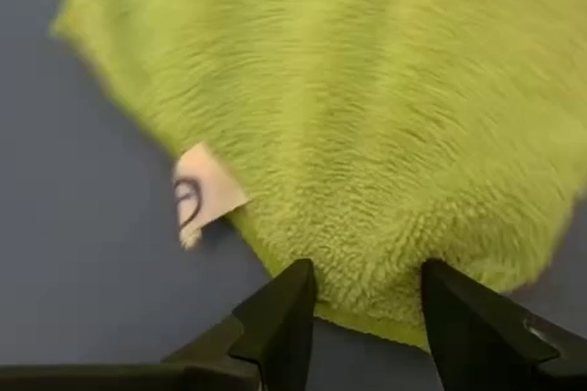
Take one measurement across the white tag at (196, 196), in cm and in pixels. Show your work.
True size ≈ 1.8 cm
Opposite edges: (174, 169), (214, 218)
Size in pixels = √((214 - 174)² + (218 - 169)²) = 63 px
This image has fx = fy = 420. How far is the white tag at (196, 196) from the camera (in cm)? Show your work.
Depth = focal length × true size / size in pixels = 420 × 1.8 / 63 = 12.0 cm
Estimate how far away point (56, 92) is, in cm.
12.4
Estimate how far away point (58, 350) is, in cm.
11.2
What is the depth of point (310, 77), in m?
0.113
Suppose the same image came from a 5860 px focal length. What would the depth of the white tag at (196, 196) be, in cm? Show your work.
Depth = focal length × true size / size in pixels = 5860 × 1.8 / 63 = 167.4 cm
